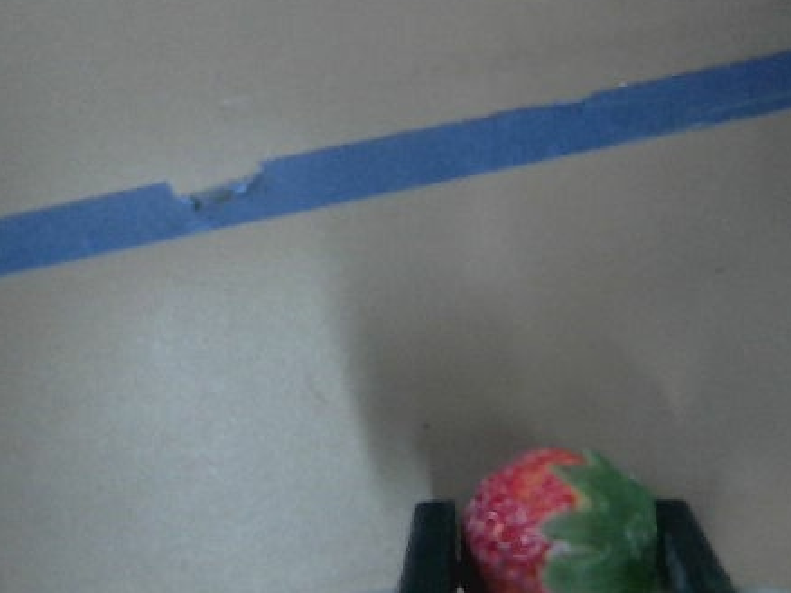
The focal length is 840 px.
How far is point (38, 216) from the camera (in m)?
0.146
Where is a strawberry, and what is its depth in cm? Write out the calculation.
Location: (558, 527)
Edges: (465, 546), (654, 546)
Size in the image = 654 - 465 = 189 px
Actual size ≈ 3.1 cm
Distance from the camera = focal length × actual size / size in the image = 840 × 3.1 / 189 = 13.8 cm
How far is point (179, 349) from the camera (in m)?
0.151
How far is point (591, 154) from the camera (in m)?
0.149
